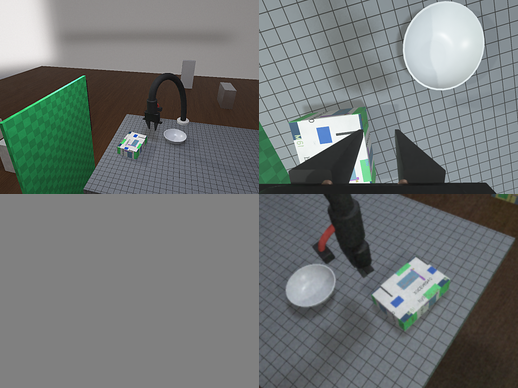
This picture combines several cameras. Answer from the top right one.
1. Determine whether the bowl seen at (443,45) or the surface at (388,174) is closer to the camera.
The nearer one is the bowl seen at (443,45).
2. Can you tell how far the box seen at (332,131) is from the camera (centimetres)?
I'd estimate 16.9 centimetres.
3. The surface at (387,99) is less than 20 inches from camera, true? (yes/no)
Yes
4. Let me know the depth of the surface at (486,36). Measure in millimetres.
It's roughly 209 millimetres from the lens.
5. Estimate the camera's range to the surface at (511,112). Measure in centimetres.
Roughly 23.9 centimetres.
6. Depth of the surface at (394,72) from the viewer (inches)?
Depth: 8.3 inches.
